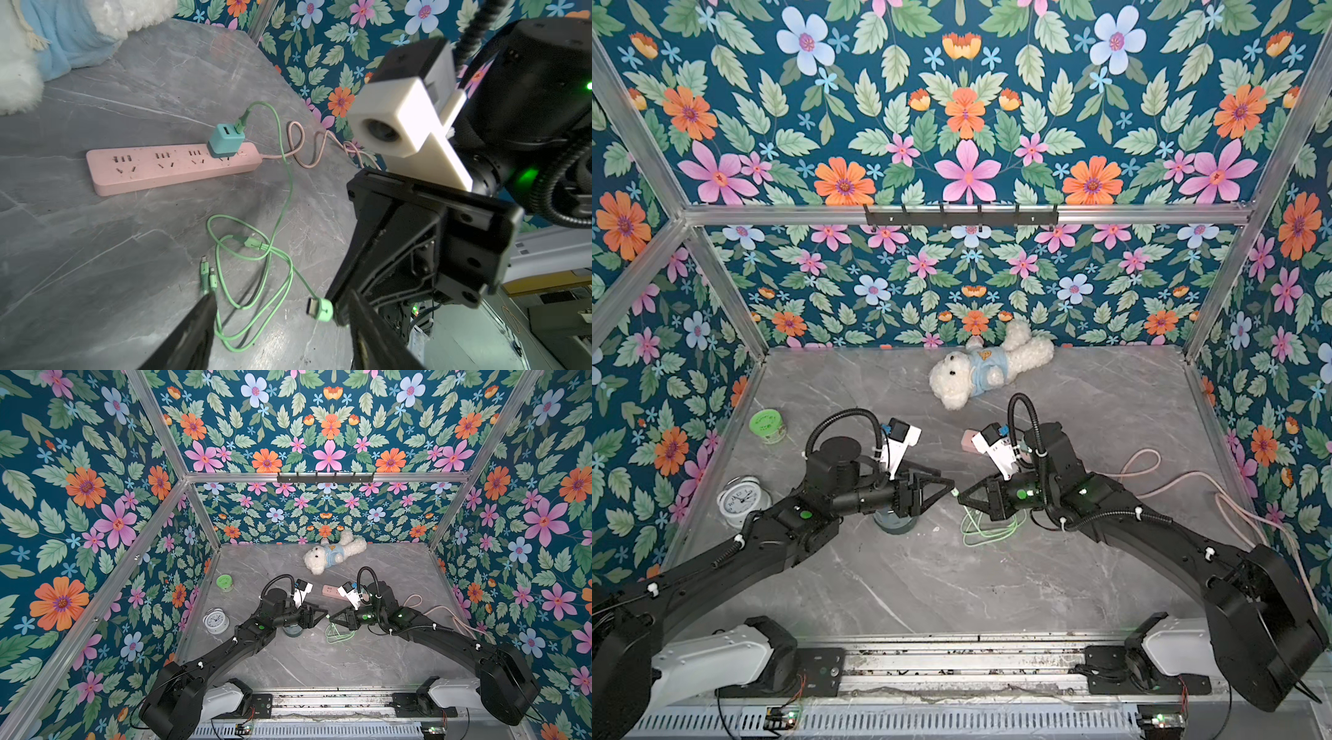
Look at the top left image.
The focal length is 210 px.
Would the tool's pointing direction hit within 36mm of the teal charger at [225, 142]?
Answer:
no
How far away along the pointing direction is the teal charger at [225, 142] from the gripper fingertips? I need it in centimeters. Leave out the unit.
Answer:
22.5
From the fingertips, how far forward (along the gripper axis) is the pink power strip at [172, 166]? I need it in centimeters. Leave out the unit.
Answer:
18.9
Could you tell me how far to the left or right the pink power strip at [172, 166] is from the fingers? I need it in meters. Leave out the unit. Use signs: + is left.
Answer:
+0.148
